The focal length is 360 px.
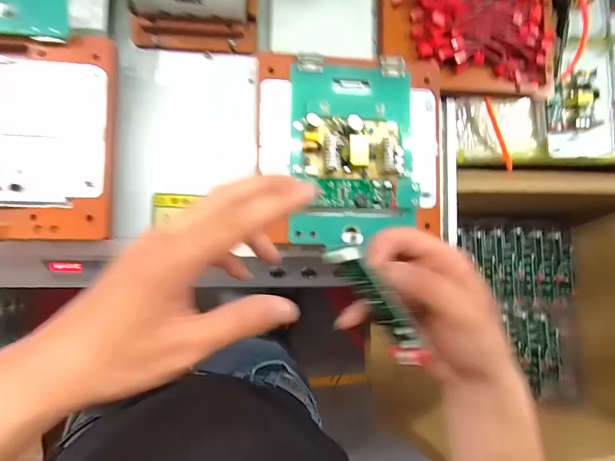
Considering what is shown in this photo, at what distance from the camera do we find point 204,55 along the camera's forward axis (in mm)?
433

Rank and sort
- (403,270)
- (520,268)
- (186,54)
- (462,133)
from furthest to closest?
(520,268)
(462,133)
(186,54)
(403,270)

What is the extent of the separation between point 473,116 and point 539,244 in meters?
0.335

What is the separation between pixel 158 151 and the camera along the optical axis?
17.95 inches

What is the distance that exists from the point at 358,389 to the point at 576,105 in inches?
43.77

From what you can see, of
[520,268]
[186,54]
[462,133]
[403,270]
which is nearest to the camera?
[403,270]

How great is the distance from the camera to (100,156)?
35.6 centimetres

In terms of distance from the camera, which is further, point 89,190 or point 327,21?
point 327,21

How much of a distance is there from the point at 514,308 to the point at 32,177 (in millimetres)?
820

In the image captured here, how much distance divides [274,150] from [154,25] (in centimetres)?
20.5

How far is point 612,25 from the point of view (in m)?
0.653

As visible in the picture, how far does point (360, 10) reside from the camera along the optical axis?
0.440 m

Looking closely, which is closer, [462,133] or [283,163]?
[283,163]

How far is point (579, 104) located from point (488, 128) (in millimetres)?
152

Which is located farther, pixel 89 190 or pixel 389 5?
pixel 389 5

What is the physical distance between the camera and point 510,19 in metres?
0.450

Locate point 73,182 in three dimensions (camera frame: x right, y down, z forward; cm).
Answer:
(-22.7, -4.6, 35.3)

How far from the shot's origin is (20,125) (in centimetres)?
35.2

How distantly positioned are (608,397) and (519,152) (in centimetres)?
53.2

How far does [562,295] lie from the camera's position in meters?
0.755

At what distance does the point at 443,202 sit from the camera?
1.521 ft

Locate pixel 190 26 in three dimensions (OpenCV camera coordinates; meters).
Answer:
(-0.132, -0.231, 0.412)

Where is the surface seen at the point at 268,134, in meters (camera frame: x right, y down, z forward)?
(-0.040, -0.099, 0.376)
